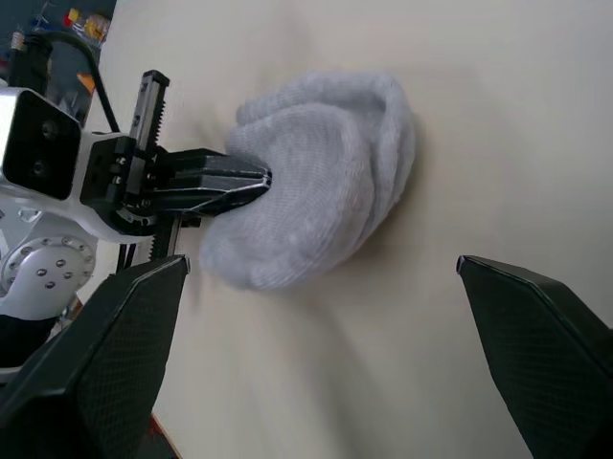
Question: Find the depth of the spot at pixel x=344, y=428. (Unit: centimeters) Write numbers in words.
Answer: Fifteen centimetres

Question: Measured from the camera, is the spot at pixel x=238, y=227 farther than the spot at pixel x=30, y=313? Return a boolean.
Answer: False

Question: Find the depth of the spot at pixel x=107, y=291. (Unit: centimeters) Write numbers in words.
Answer: Seven centimetres

Question: Quick one: depth of the spot at pixel x=524, y=367? (Unit: centimeters) Write numbers in words.
Answer: Seven centimetres

Question: Compare the depth of the spot at pixel x=99, y=328 and the spot at pixel x=144, y=207; which is closer to the camera?
Answer: The spot at pixel x=99, y=328

